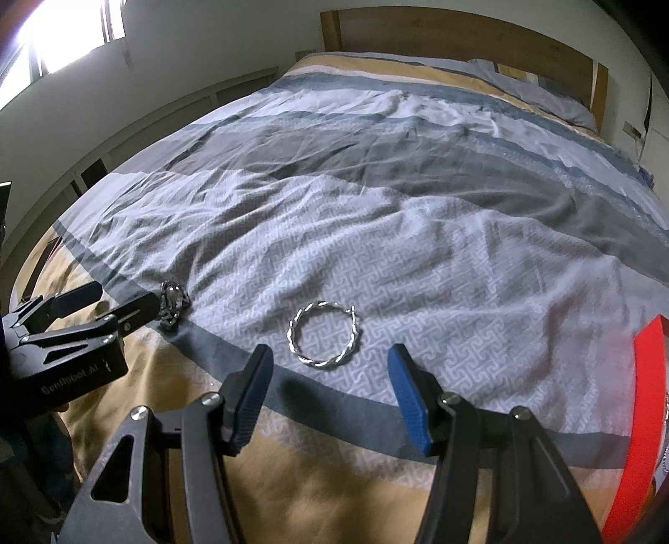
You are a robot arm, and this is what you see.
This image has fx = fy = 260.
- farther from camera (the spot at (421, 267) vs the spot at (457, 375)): the spot at (421, 267)
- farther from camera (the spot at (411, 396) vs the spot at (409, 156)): the spot at (409, 156)
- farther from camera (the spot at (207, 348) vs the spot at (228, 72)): the spot at (228, 72)
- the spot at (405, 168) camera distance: 24 cm
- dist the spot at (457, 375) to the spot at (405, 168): 21 cm
